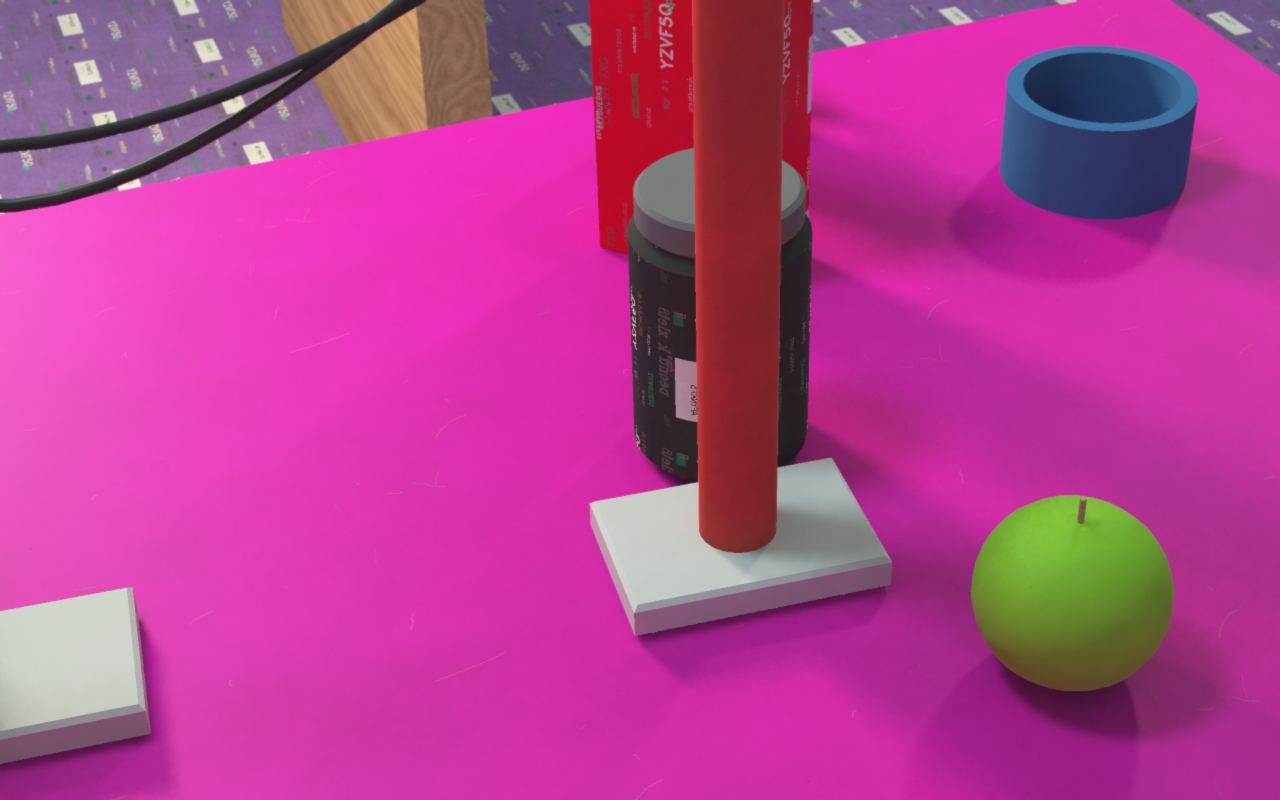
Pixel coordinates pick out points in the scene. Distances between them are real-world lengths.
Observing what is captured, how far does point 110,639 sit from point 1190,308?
495 millimetres

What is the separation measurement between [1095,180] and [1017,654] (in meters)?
0.349

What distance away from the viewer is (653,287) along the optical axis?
2.592 feet

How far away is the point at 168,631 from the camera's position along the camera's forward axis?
775 millimetres

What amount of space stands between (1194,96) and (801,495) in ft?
1.102

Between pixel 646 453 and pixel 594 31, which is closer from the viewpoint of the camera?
pixel 646 453

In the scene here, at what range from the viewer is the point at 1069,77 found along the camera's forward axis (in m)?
1.048

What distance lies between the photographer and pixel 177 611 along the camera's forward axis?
78.4 cm

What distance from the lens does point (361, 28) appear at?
0.636m

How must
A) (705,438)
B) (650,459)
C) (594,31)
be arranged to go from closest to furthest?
(705,438), (650,459), (594,31)

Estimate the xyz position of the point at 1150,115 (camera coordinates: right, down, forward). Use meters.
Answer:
(0.257, -0.143, 1.044)

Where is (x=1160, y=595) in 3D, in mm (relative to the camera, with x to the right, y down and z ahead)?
(177, 67, 706)

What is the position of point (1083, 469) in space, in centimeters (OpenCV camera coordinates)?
(18.0, 2.8, 84.0)

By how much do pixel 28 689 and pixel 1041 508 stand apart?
1.185 feet

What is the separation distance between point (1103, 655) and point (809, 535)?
131 mm

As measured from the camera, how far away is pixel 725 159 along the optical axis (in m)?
0.683

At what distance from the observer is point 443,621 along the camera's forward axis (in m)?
0.775

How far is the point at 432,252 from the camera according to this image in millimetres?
993

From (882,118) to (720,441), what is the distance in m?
0.390

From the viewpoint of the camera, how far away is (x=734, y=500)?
0.765 meters

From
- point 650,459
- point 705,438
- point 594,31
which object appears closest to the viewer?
point 705,438

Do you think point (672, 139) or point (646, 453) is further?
point (672, 139)

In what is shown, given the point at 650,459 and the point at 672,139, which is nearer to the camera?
the point at 650,459
